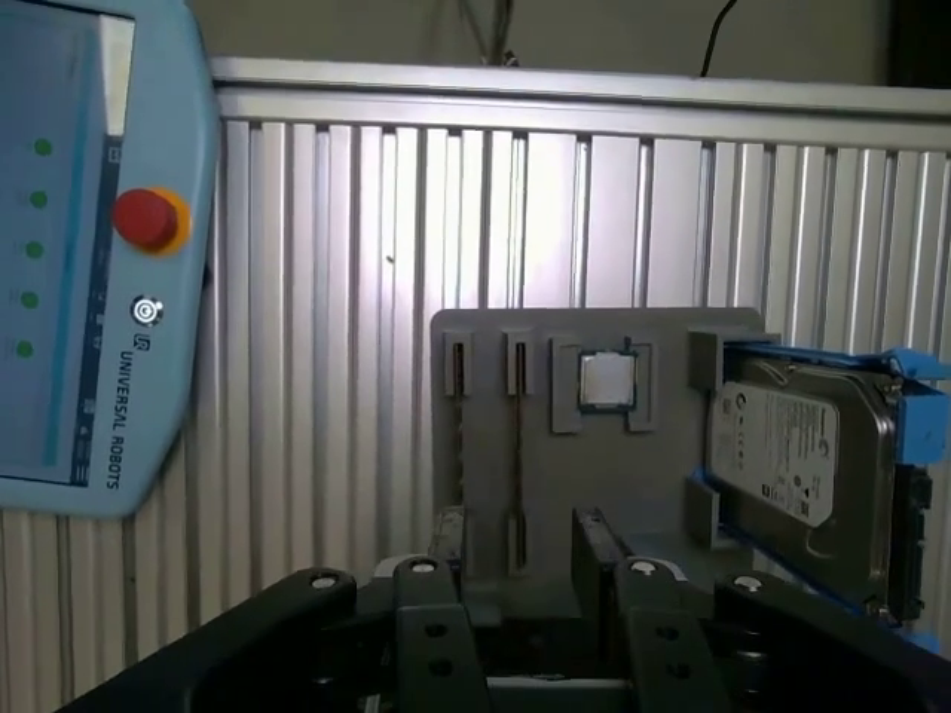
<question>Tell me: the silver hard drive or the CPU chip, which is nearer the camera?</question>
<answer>the silver hard drive</answer>
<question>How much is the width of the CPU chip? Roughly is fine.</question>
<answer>34mm</answer>
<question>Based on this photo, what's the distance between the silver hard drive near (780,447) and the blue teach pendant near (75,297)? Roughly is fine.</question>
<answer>381mm</answer>
